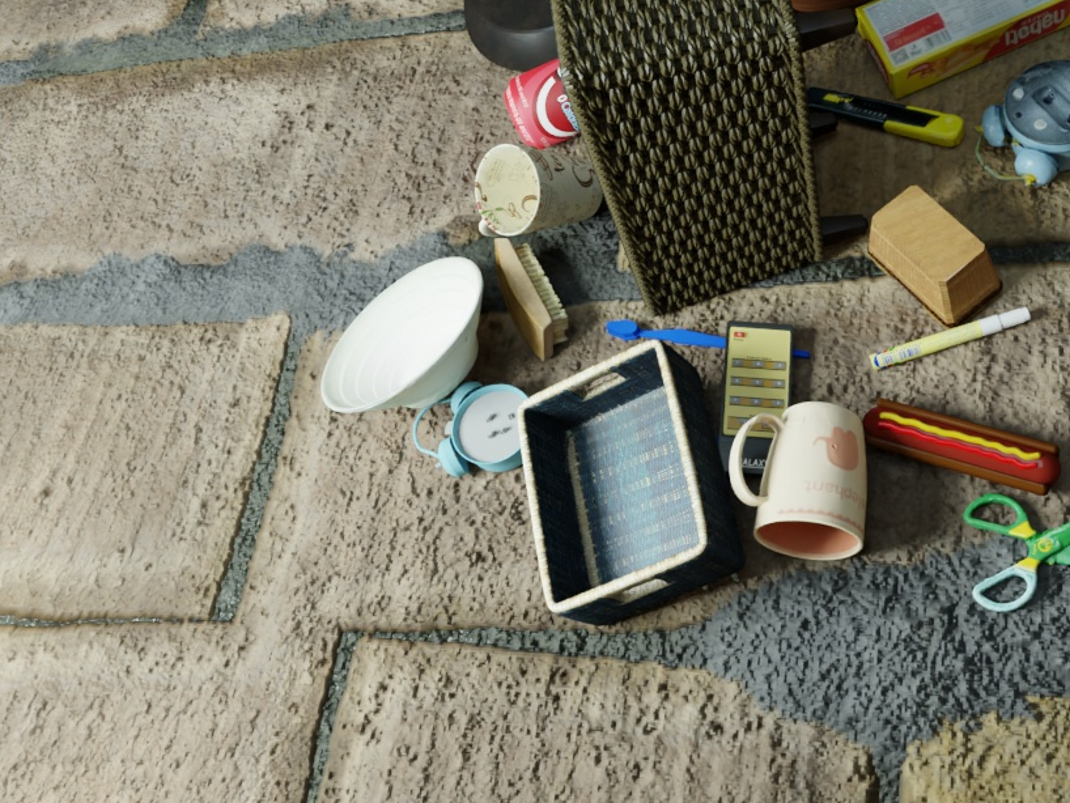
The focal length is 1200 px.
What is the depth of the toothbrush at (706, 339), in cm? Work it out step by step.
Opposite edges: (605, 327), (806, 359)
Physical size across the line of sight ≈ 17.7 cm
Apparent size = √((806 − 605)² + (359 − 327)²) = 204 px
Depth = focal length × physical size / apparent size = 1200 × 17.7 / 204 = 104.1 cm
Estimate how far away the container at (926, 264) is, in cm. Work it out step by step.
Opposite edges: (880, 208), (984, 302)
Physical size across the line of sight ≈ 11.6 cm
Apparent size = √((984 − 880)² + (302 − 208)²) = 140 px
Depth = focal length × physical size / apparent size = 1200 × 11.6 / 140 = 99.4 cm
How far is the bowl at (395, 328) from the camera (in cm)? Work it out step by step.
Opposite edges: (325, 405), (481, 272)
Physical size across the line of sight ≈ 18.2 cm
Apparent size = √((481 − 325)² + (405 − 272)²) = 205 px
Depth = focal length × physical size / apparent size = 1200 × 18.2 / 205 = 106.5 cm
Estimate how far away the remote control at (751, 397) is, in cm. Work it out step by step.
Opposite edges: (759, 323), (751, 474)
Physical size across the line of sight ≈ 12.4 cm
Apparent size = √((759 − 751)² + (474 − 323)²) = 151 px
Depth = focal length × physical size / apparent size = 1200 × 12.4 / 151 = 98.5 cm
